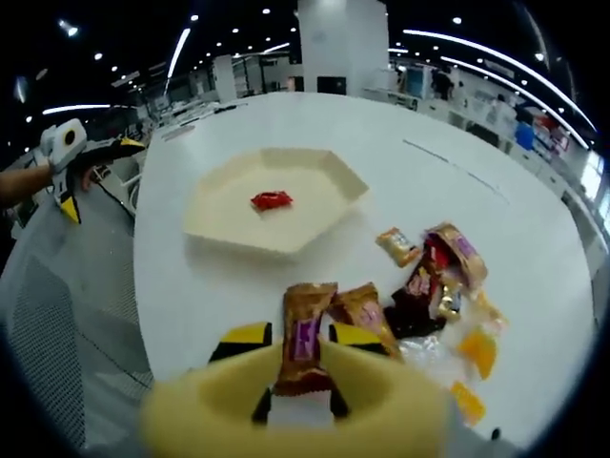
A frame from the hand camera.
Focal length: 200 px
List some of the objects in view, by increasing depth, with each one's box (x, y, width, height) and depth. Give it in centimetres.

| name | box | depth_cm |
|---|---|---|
| clear plastic wrapper | [398, 335, 80, 53] | 10.2 |
| red wrapped candy | [251, 191, 42, 21] | 22.2 |
| cream hexagonal tray | [184, 148, 184, 107] | 25.3 |

